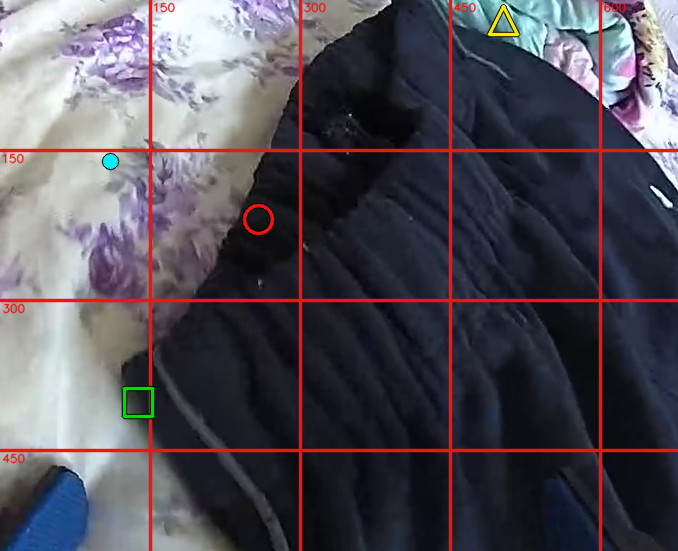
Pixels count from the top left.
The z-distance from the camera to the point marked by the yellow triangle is thirty-three centimetres.
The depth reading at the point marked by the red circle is fifteen centimetres.
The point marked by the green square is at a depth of ten centimetres.
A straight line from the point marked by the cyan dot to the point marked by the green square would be seven centimetres long.
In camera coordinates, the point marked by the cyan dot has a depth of fourteen centimetres.
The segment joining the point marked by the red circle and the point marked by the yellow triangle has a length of twenty-eight centimetres.
